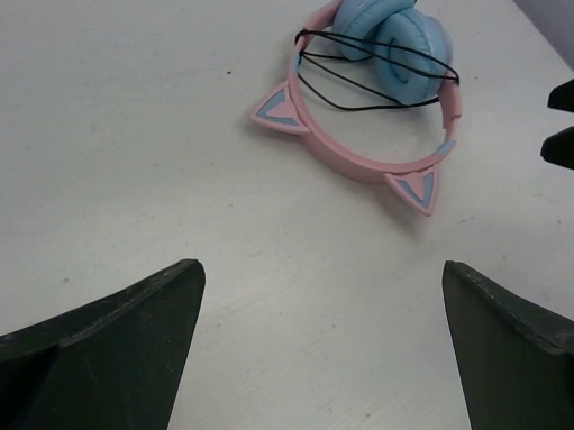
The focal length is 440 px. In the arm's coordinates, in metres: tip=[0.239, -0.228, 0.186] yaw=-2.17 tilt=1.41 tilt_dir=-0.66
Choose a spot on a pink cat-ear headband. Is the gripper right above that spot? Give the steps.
Pink cat-ear headband: pixel (373, 5)
Going straight down, the gripper lands at: (230, 367)
Offset right in the picture ≈ 0.075 m
Offset up in the picture ≈ 0.310 m
Picture right, in the arm's axes = (cos(yaw), sin(yaw)) = (cos(-2.17), sin(-2.17)) = (-0.564, -0.826)
Picture up, in the arm's axes = (-sin(yaw), cos(yaw)) = (0.826, -0.564)
Move = offset right × picture right + offset up × picture up = 0.075 × (-0.564, -0.826) + 0.310 × (0.826, -0.564) = (0.214, -0.237) m
New position = tip + move = (0.239, -0.228) + (0.214, -0.237) = (0.453, -0.465) m
Length of the move = √(0.214² + (-0.237)²) = 0.319 m
Lined up (within 0.02 m)? 0.319 ≥ 0.02, so no
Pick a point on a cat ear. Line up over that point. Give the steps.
Cat ear: pixel (418, 186)
Going straight down, the gripper lands at: (230, 367)
Offset right in the picture ≈ 0.136 m
Offset up in the picture ≈ 0.156 m
Picture right, in the arm's axes = (cos(yaw), sin(yaw)) = (cos(-2.17), sin(-2.17)) = (-0.564, -0.826)
Picture up, in the arm's axes = (-sin(yaw), cos(yaw)) = (0.826, -0.564)
Move = offset right × picture right + offset up × picture up = 0.136 × (-0.564, -0.826) + 0.156 × (0.826, -0.564) = (0.052, -0.200) m
New position = tip + move = (0.239, -0.228) + (0.052, -0.200) = (0.291, -0.428) m
Length of the move = √(0.052² + (-0.200)²) = 0.207 m
Lined up before the move (within 0.02 m)? 0.207 ≥ 0.02, so no
